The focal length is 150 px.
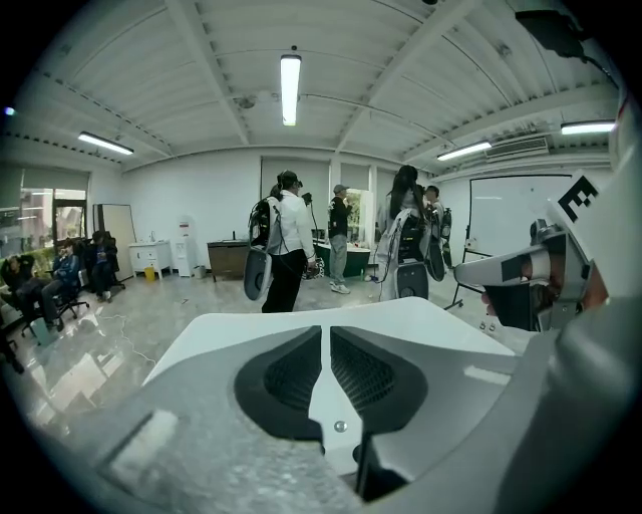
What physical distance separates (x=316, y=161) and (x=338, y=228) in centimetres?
199.0

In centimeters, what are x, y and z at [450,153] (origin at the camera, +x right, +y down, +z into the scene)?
(244.6, -195.9, 208.7)

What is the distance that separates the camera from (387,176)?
11.407 feet

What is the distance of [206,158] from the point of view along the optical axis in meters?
2.39

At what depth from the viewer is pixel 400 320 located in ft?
2.45

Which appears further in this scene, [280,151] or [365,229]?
[365,229]

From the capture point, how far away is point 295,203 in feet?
3.71

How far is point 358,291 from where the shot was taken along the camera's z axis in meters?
2.36

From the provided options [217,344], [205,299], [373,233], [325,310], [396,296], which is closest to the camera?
[217,344]

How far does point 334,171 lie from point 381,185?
4.111ft

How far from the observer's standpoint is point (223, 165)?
254.2cm

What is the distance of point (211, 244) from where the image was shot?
90.63 inches

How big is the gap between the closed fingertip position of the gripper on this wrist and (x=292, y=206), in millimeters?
1120

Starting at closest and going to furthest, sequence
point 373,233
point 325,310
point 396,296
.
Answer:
point 325,310
point 396,296
point 373,233

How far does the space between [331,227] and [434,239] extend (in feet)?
4.58

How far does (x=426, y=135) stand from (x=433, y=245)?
7.591ft

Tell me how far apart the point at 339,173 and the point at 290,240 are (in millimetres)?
2756

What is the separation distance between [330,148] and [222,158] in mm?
2294

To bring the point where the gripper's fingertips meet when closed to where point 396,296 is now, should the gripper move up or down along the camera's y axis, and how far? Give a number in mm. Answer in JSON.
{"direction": "down", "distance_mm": 294}

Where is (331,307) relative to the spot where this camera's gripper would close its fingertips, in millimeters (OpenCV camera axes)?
(85, 635, 1775)

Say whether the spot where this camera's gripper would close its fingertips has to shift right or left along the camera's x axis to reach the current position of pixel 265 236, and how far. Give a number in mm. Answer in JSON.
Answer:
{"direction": "left", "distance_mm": 505}

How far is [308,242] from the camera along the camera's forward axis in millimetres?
1195

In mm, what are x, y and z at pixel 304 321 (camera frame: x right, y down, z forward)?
(-106, 362, 768)

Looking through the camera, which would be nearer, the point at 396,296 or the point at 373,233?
the point at 396,296

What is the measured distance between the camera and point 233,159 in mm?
2579

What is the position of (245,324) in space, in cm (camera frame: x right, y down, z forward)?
(-41.3, 36.9, 69.9)

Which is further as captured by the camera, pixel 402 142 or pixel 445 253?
pixel 402 142
